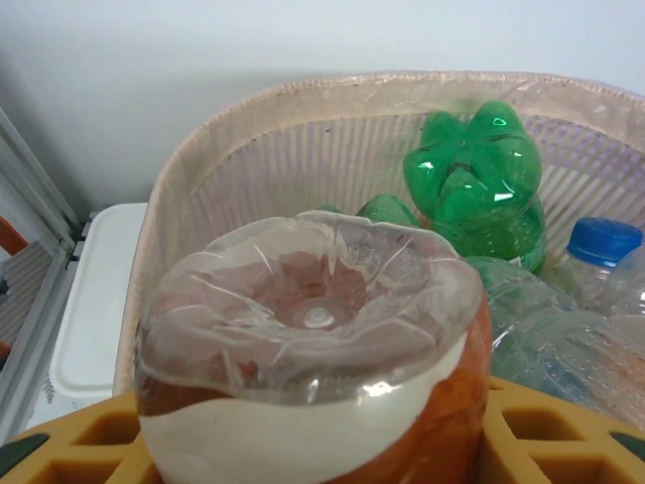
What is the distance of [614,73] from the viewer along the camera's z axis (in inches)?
14.81

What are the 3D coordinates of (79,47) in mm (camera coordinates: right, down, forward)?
(-223, -182, 367)

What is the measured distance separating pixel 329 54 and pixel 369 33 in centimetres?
4.1

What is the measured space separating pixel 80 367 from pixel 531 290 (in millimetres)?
321

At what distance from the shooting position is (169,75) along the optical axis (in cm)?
38.8

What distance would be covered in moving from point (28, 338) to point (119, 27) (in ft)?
1.154

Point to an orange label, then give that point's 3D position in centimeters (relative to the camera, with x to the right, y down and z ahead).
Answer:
(449,429), at (1.8, 2.5, 5.2)

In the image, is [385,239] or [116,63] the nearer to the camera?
[385,239]

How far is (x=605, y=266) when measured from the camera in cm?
19.9

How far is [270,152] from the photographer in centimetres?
19.9

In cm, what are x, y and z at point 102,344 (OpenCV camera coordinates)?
(-17.7, 8.4, 32.3)

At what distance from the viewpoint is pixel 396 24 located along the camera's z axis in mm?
346

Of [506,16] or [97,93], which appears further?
[97,93]

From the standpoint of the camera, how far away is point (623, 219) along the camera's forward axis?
201mm

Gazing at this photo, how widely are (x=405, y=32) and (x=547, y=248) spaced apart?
0.232 meters

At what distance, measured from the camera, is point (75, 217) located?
0.527 metres

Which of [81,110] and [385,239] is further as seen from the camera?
[81,110]

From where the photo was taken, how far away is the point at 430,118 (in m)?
0.199
